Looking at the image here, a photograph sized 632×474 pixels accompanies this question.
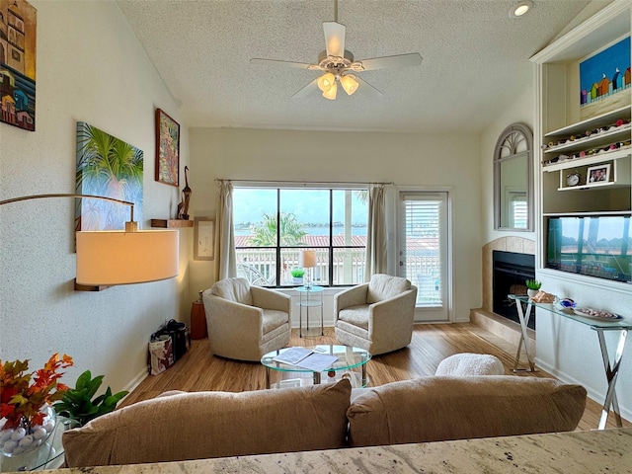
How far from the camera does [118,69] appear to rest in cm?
256

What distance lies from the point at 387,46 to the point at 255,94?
1617mm

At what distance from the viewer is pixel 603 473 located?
716 millimetres

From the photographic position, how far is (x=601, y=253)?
2.54 m

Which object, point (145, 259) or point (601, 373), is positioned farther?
point (601, 373)

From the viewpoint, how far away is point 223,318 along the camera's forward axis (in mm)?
3270

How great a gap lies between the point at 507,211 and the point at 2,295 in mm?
4924

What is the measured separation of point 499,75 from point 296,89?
2.34 metres

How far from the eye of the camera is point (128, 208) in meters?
2.71

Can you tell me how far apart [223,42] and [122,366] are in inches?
122

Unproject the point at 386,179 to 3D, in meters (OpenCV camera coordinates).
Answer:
(1.07, -0.88, 4.64)

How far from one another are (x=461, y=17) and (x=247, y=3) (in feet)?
6.16

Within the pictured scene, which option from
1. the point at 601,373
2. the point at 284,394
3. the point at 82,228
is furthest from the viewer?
the point at 601,373

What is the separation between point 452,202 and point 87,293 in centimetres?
459

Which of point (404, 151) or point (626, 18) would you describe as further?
point (404, 151)

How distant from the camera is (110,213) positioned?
2418mm

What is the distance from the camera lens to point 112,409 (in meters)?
1.26

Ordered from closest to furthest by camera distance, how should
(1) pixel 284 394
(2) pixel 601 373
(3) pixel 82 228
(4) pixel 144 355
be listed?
(1) pixel 284 394 < (3) pixel 82 228 < (2) pixel 601 373 < (4) pixel 144 355

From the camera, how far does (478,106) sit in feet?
13.4

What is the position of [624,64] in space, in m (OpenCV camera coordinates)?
(2.55, -1.42, 2.52)

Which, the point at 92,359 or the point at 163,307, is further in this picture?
the point at 163,307

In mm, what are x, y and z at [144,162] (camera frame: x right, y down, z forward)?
(-1709, -743, 3043)

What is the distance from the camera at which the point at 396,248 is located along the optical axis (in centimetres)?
467
